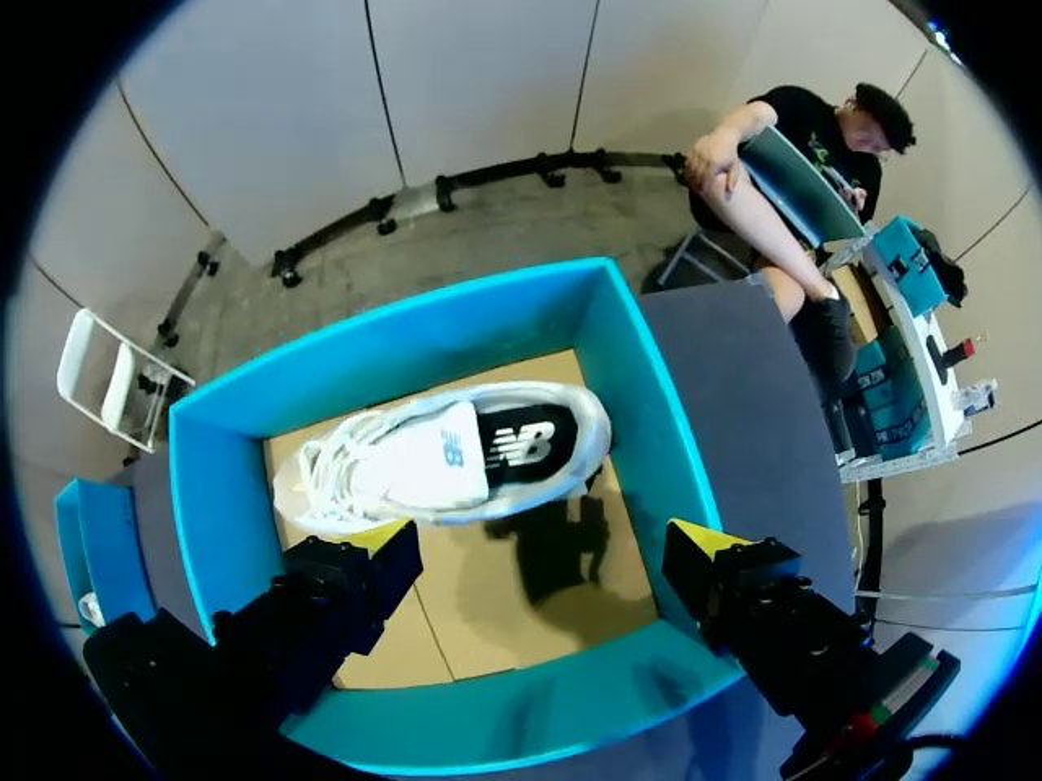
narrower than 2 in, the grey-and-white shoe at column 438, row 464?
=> no
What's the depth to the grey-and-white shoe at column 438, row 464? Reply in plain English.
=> From the viewpoint of this photo, the grey-and-white shoe at column 438, row 464 is 8.0 in away.
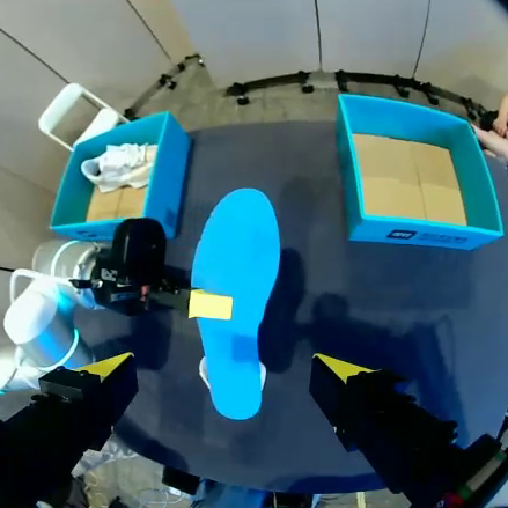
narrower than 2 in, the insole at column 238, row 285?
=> no
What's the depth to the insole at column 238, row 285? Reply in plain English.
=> From the viewpoint of this photo, the insole at column 238, row 285 is 9.2 in away.
